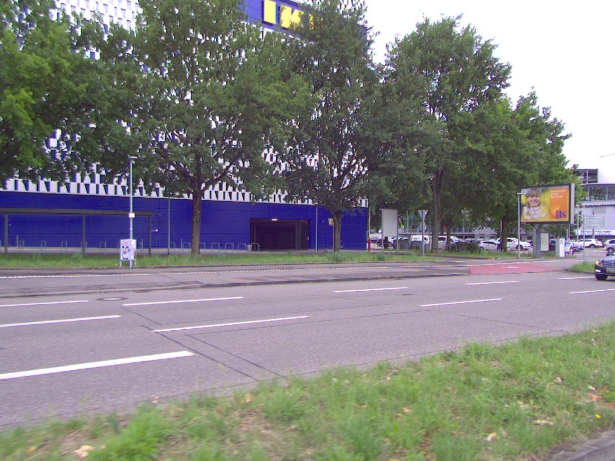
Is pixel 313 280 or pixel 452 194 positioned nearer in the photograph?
pixel 313 280

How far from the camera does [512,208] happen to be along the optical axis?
47.0 metres

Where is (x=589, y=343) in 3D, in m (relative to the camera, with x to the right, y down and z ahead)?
(3.00, 1.17, 5.37)

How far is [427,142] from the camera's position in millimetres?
33454

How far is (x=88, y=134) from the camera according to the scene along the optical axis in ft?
70.6

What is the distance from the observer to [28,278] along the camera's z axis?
44.5 feet

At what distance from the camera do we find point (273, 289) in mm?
13185

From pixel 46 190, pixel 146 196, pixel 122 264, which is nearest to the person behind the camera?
pixel 122 264

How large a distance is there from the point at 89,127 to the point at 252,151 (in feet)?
29.2

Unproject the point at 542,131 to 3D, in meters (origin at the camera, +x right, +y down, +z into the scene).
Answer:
(21.39, -8.70, 45.78)

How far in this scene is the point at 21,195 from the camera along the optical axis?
31.2m

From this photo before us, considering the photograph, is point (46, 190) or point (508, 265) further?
point (46, 190)

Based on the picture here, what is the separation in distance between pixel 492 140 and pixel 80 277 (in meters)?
33.6

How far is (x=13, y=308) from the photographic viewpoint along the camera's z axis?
8.81m

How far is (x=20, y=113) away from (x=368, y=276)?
46.9 ft

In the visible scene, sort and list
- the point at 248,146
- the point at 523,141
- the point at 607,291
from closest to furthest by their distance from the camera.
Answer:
1. the point at 607,291
2. the point at 248,146
3. the point at 523,141

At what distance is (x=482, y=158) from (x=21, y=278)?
41.5 m

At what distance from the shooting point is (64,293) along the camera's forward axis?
457 inches

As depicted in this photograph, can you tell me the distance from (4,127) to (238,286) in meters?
13.9

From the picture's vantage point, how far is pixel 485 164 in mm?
39356

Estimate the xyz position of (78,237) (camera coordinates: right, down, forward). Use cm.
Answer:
(-1751, 47, 3377)

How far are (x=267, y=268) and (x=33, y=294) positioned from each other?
32.1 feet

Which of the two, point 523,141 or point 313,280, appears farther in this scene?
point 523,141
